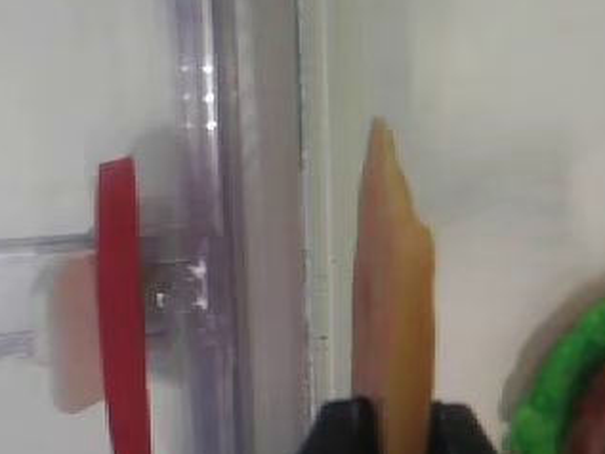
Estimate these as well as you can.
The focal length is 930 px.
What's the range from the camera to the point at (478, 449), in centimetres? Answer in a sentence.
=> The camera is separated from the point at (478, 449) by 10.0cm.
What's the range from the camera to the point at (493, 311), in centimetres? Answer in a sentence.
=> The camera is separated from the point at (493, 311) by 31.0cm.
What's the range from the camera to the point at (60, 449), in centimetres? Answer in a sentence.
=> The camera is separated from the point at (60, 449) by 29.4cm.
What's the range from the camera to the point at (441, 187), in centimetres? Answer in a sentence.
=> The camera is separated from the point at (441, 187) by 29.8cm.
